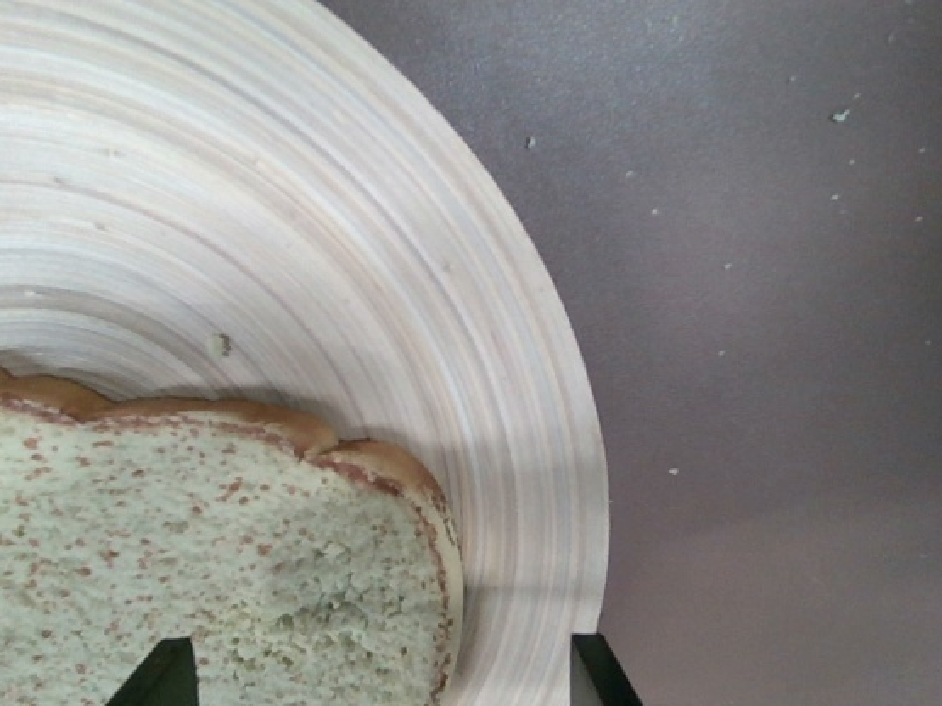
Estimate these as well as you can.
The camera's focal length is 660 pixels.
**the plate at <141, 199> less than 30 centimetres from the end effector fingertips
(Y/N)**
Y

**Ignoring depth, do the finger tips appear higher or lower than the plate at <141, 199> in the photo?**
lower

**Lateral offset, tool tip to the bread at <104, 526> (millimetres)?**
left 70 millimetres

